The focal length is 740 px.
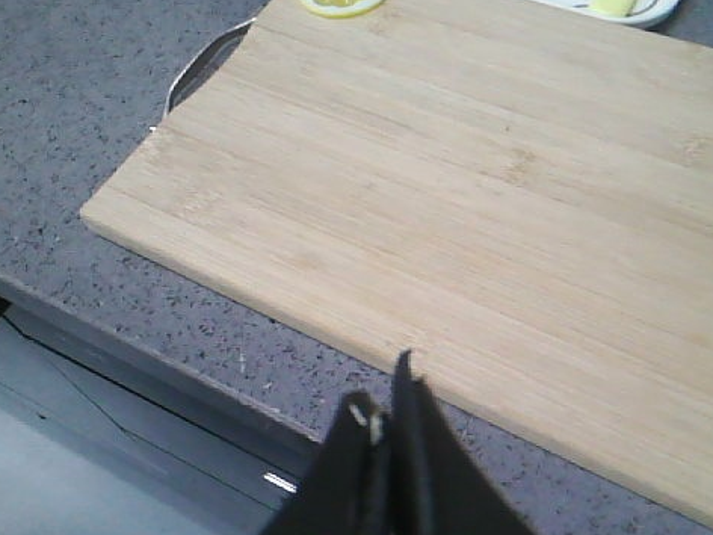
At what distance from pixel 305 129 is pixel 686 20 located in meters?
0.236

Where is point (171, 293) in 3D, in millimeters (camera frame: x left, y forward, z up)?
(89, 362, -13)

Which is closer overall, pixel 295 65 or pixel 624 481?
pixel 624 481

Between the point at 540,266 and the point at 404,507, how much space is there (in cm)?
25.4

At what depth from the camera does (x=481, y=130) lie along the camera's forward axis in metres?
0.378

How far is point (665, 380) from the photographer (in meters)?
0.299

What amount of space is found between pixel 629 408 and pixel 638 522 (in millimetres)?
42

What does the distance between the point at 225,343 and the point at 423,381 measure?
0.103 meters

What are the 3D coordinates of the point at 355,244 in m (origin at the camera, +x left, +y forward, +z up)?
(0.000, 0.349, 0.011)

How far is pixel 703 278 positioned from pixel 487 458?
0.122 m

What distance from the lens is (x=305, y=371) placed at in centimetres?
33.3

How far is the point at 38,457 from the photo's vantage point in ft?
4.073

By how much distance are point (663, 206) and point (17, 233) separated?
12.66 inches

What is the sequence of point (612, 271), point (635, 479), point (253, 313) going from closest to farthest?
point (635, 479), point (612, 271), point (253, 313)

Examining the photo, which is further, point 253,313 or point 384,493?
point 253,313

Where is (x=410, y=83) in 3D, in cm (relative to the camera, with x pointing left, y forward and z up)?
(-2.9, 40.1, 10.0)

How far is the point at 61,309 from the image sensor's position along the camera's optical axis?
364 mm

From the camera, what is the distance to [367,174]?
1.215 feet

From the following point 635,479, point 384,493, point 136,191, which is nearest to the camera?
point 384,493

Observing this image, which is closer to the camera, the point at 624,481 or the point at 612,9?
the point at 624,481

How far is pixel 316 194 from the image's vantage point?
14.46 inches

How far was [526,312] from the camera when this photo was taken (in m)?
0.321

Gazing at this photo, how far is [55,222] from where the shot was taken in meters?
0.393
